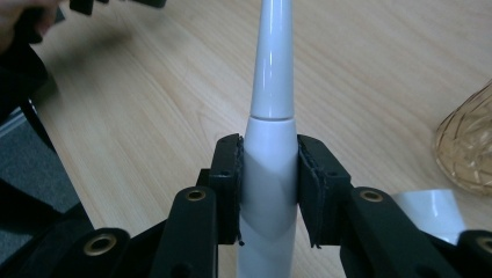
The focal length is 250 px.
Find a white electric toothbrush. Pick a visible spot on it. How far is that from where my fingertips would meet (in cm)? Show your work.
Where the fingertips would meet: at (265, 153), depth ≈ 11.2 cm
White electric toothbrush: at (268, 190), depth ≈ 8.8 cm
Forward = object depth - fingertip depth = 8.8 - 11.2 = -2.4 cm
Right of the fingertips ≈ -0.1 cm
Down from the fingertips ≈ 1.2 cm
Distance = √(forward² + right² + down²) = √((-2.4)² + (-0.1)² + 1.2²) = 2.7 cm
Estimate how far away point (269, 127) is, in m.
0.085
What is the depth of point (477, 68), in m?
0.222
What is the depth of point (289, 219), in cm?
9.3
